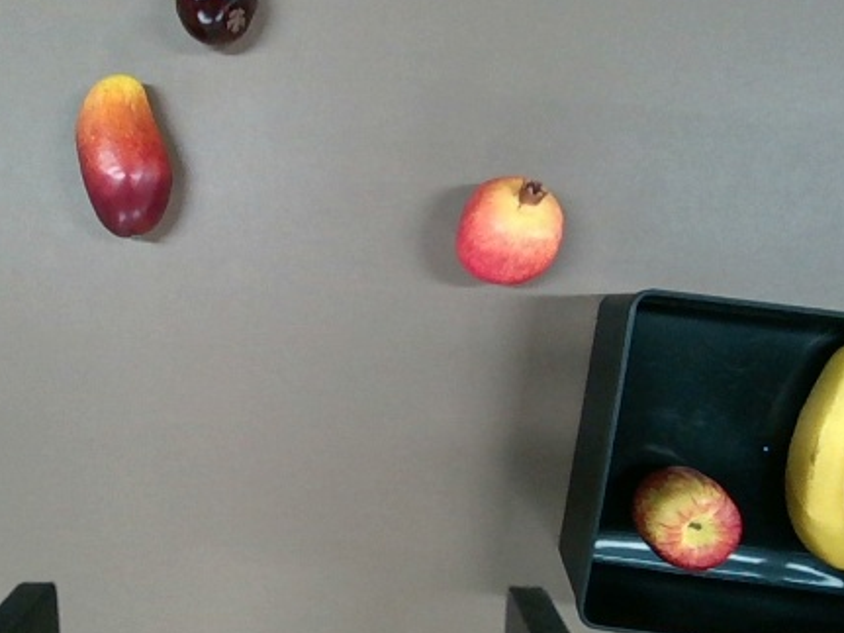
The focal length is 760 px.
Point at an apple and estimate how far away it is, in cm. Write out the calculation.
Pixel: (686, 516)
Edges: (654, 550), (720, 484)
Span in the image = √((720 − 654)² + (550 − 484)²) = 93 px
Actual span ≈ 7.0 cm
Distance = focal length × actual span ÷ span in the image = 760 × 7.0 ÷ 93 = 57.2 cm
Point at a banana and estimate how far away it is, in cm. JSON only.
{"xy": [833, 459], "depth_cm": 56.5}
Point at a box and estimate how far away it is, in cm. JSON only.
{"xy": [600, 447], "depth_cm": 55.0}
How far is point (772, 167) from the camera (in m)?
0.584
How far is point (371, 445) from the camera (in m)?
0.634
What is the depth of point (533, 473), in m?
0.629
